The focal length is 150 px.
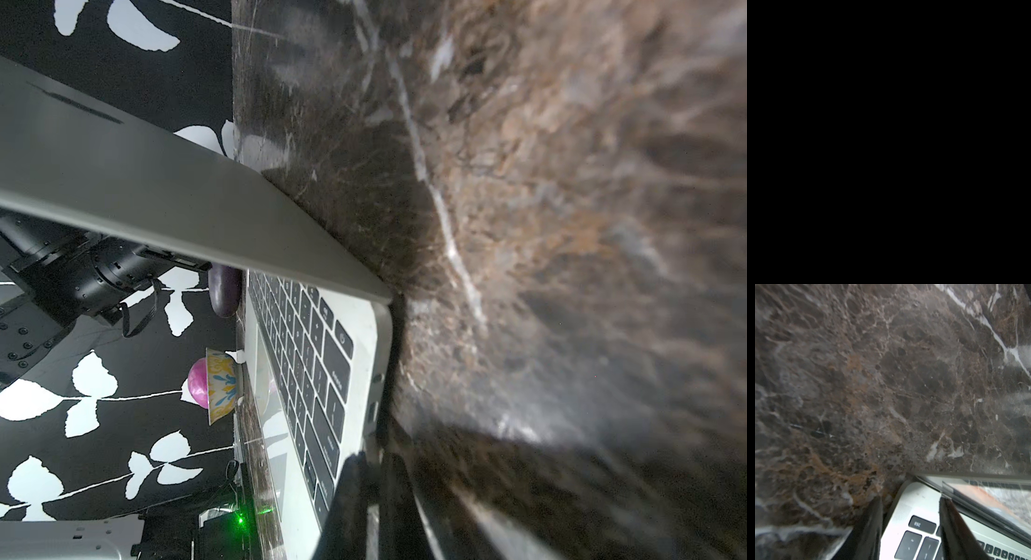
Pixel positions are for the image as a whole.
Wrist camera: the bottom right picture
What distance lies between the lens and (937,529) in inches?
4.37

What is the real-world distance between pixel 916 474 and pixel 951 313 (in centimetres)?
12.7

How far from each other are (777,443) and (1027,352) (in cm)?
29.4

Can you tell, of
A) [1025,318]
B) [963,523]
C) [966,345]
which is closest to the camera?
[963,523]

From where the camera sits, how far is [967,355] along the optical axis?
0.449 ft

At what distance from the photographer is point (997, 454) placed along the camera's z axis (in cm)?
16.8

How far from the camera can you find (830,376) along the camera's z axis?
3.37 inches

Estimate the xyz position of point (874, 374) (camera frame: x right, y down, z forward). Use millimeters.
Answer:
(-11, -27, 97)

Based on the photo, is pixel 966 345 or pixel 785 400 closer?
pixel 785 400

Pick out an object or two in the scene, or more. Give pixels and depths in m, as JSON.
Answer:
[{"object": "laptop", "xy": [915, 505], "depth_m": 0.105}]

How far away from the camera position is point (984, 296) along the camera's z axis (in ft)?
0.48

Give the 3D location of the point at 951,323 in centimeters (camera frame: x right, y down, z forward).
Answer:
(5.0, -7.9, 12.5)

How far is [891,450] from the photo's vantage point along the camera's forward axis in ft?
0.34

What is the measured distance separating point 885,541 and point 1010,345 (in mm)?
233

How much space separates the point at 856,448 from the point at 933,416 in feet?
0.21

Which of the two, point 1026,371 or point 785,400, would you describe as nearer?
point 785,400

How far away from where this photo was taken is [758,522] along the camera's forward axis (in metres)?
0.08

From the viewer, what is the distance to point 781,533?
8.0 centimetres
